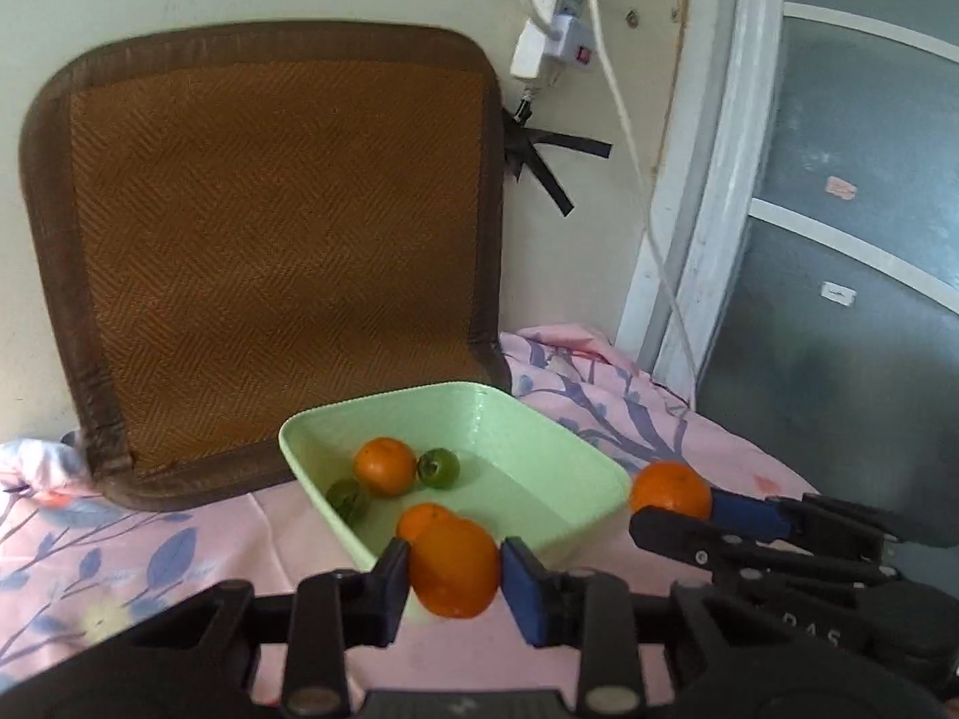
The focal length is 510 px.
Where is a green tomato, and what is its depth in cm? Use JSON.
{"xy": [437, 469], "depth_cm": 31.9}
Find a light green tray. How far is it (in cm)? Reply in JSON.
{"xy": [531, 481], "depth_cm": 34.6}
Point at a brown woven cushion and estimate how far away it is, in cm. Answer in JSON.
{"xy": [264, 213], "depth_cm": 31.0}
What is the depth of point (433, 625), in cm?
24.0
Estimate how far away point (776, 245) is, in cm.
45.8
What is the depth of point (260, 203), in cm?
30.4
